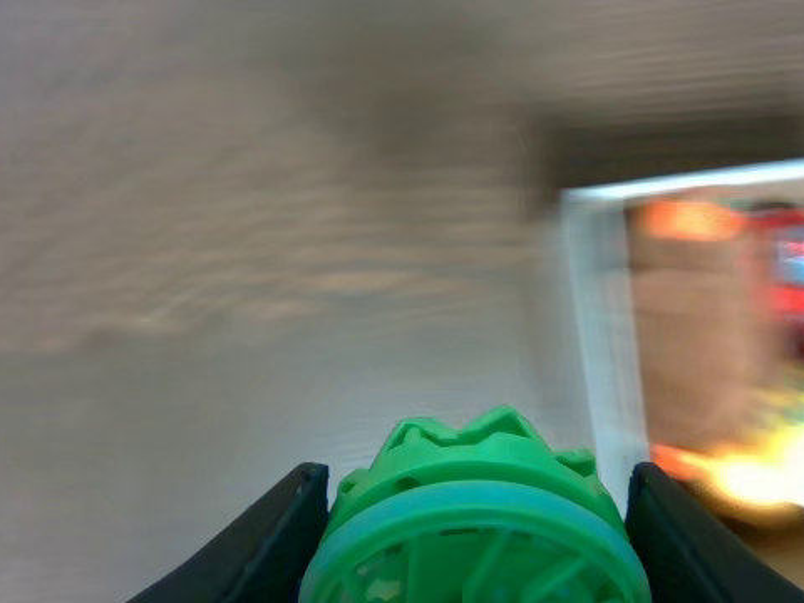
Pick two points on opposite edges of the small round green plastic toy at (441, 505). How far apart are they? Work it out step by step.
True size ≈ 4.1 cm
Endpoints: (334, 505), (613, 505)
Size in pixels = 613 − 334 = 279 px
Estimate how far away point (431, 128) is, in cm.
31.8
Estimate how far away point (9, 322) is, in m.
0.295
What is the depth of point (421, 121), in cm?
31.7
